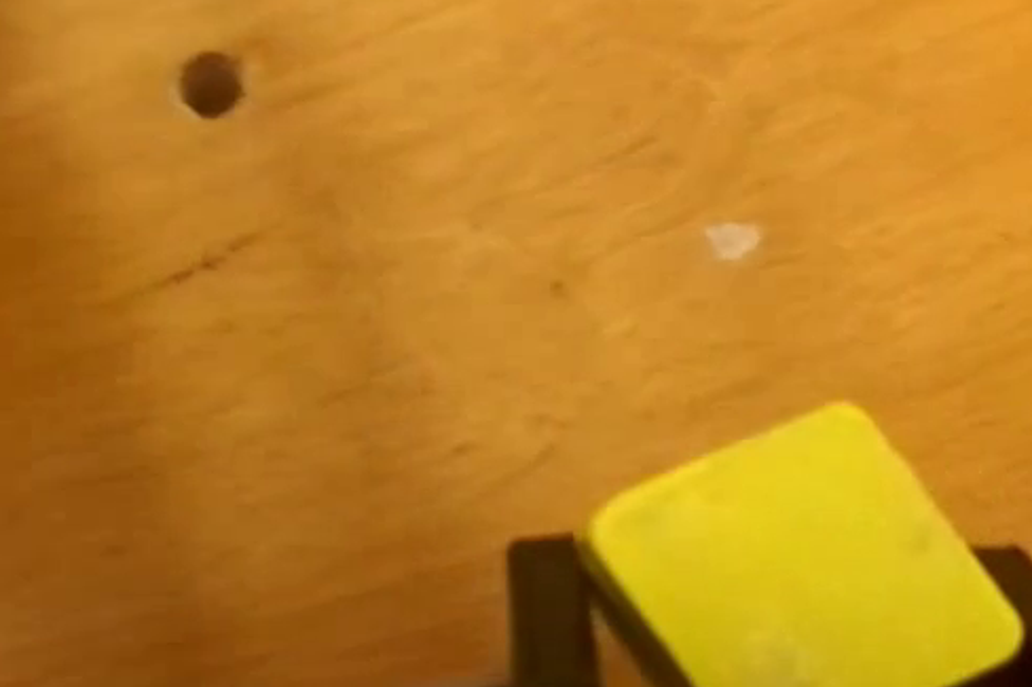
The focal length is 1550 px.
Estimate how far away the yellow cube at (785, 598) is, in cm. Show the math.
Actual span ~ 3.1 cm
Opposite edges: (682, 673), (927, 496)
Apparent span = sqrt((927 - 682)**2 + (673 - 496)**2) = 302 px
Distance from the camera = focal length * actual span / apparent span = 1550 * 3.1 / 302 = 15.9 cm
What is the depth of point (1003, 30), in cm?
22.3
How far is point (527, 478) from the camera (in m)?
0.215
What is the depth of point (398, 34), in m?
0.227
